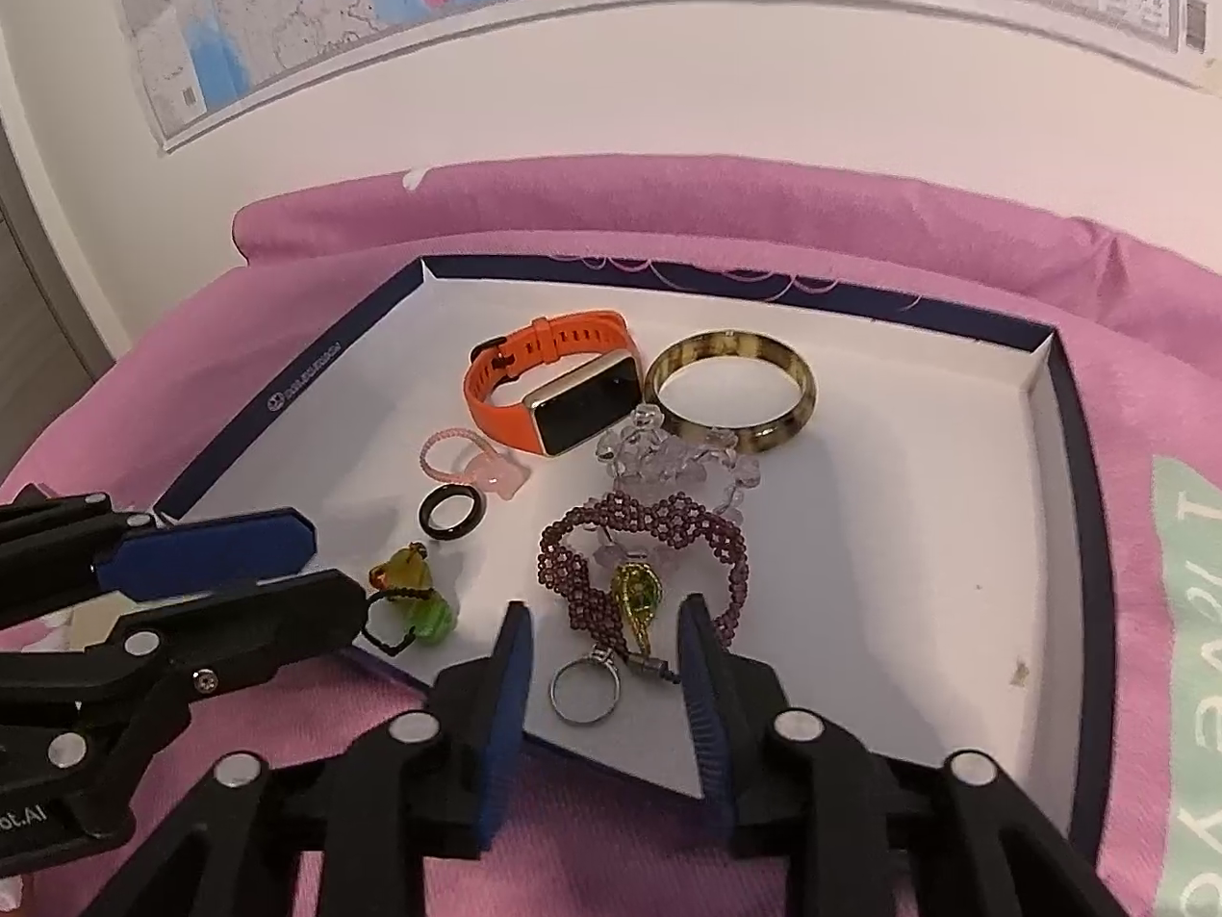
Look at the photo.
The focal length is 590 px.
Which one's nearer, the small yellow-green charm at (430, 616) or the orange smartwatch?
The small yellow-green charm
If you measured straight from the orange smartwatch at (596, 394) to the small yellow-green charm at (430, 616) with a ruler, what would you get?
About 0.089 m
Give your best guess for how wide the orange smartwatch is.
About 0.061 m
